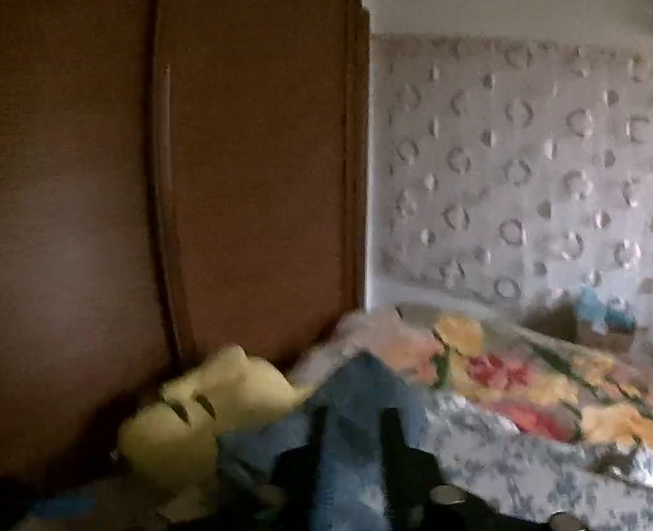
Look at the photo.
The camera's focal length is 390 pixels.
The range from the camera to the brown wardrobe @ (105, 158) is 28 inches.
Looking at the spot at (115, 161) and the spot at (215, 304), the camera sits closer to the spot at (115, 161).
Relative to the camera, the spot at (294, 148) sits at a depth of 44 inches.
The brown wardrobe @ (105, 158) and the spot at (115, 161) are 1 inch apart.
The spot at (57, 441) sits 26 inches from the camera.
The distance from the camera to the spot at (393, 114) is 84 inches.
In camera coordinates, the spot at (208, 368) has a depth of 29 inches.
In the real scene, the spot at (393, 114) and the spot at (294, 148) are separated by 49 inches, point to point.
